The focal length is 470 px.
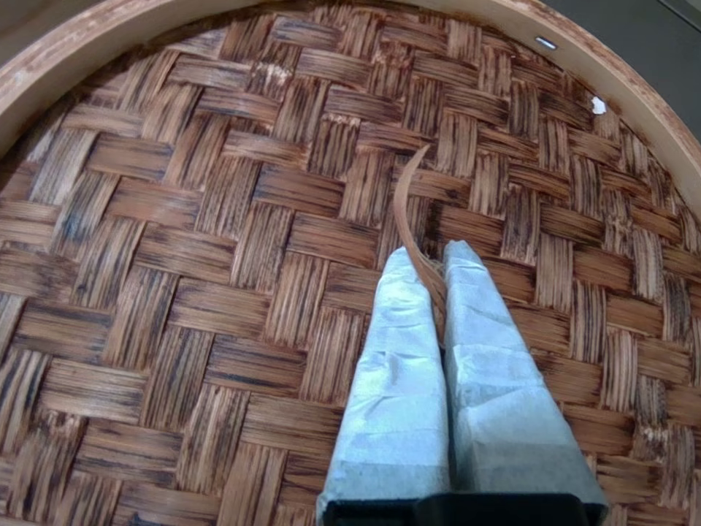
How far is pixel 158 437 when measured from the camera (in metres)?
0.13

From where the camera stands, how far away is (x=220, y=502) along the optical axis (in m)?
0.13

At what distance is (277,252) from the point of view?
149 millimetres

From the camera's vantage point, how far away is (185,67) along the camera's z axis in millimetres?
164

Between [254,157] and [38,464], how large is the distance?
0.11m

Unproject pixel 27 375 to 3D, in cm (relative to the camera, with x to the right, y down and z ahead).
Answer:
(-8.9, 3.1, 13.5)

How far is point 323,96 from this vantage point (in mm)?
168

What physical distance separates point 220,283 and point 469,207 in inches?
3.39

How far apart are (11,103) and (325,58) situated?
0.322ft

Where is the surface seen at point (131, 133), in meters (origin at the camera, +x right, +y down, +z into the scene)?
(-0.070, -0.042, 0.155)

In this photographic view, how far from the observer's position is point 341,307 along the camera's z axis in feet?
0.48

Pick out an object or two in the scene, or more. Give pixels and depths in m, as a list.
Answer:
- weave [214,256]: 0.147 m

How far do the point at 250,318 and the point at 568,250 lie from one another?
111 mm

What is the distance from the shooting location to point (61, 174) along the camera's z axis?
14.9 centimetres

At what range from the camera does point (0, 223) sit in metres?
0.14
